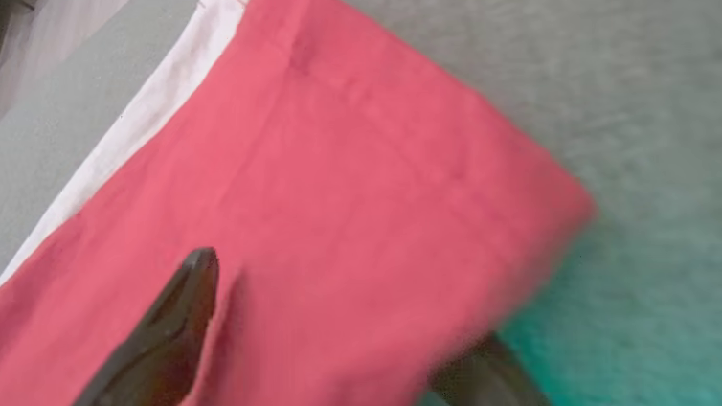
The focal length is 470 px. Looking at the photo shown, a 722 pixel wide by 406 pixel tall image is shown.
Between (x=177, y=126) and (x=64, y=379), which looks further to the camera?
(x=177, y=126)

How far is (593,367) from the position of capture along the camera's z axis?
7.7cm

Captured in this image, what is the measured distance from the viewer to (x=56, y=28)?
5.053 feet

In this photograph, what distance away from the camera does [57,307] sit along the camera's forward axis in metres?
0.144

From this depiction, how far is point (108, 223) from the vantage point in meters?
0.151

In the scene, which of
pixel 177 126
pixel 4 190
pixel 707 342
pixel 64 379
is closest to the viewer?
pixel 707 342

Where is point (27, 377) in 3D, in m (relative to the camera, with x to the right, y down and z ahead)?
(-0.107, 0.056, 0.138)

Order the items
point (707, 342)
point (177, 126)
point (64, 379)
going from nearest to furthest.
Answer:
point (707, 342) < point (64, 379) < point (177, 126)

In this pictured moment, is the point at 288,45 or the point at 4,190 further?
the point at 4,190

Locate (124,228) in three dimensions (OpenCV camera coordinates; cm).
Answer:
(-7.7, 0.8, 14.6)

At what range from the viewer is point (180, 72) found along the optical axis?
0.168 m

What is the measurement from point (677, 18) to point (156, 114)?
15.2 centimetres

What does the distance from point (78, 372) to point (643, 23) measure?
15.8 centimetres

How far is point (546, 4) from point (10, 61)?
2312 millimetres

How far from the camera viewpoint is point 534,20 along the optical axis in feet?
0.320

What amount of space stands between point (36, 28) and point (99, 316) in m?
2.083

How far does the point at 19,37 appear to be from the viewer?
180.3 cm

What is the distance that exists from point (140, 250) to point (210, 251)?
50mm

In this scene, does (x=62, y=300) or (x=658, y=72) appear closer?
(x=658, y=72)

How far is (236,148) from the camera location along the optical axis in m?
0.135

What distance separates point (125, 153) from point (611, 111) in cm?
15.4

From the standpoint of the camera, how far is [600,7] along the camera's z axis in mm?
91

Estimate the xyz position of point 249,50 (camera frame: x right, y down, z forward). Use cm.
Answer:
(-3.4, -4.7, 14.5)
